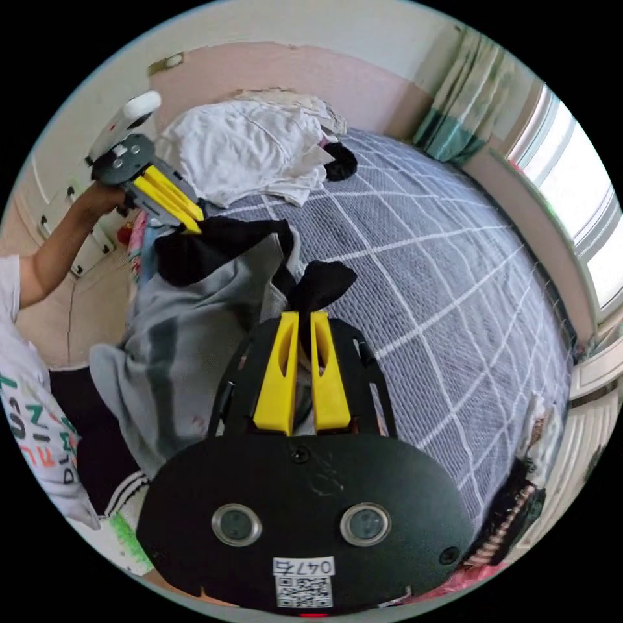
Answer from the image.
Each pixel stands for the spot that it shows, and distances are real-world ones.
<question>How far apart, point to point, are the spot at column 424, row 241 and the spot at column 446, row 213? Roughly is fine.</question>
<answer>Best guess: 32cm.</answer>
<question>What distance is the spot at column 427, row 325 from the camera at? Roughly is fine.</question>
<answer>Approximately 34cm.</answer>
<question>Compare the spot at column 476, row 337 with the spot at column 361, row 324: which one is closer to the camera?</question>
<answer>The spot at column 361, row 324, it seems.</answer>
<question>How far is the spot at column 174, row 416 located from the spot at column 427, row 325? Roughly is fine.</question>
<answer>Around 48cm.</answer>
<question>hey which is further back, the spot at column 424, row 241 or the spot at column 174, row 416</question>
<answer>The spot at column 424, row 241 is the farther one.</answer>
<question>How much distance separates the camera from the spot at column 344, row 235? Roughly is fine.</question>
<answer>About 38cm.</answer>
